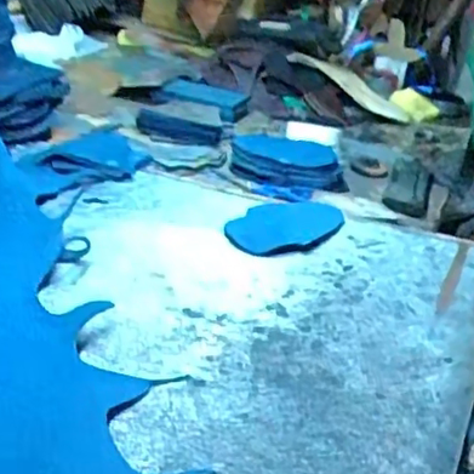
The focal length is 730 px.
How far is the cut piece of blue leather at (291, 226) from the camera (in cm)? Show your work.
Edges: (223, 232), (344, 221)
Real size ≈ 13.2 cm
Apparent size = sqrt((344 - 223)^2 + (232 - 221)^2) = 121 px
Depth = focal length * real size / apparent size = 730 * 13.2 / 121 = 79.6 cm
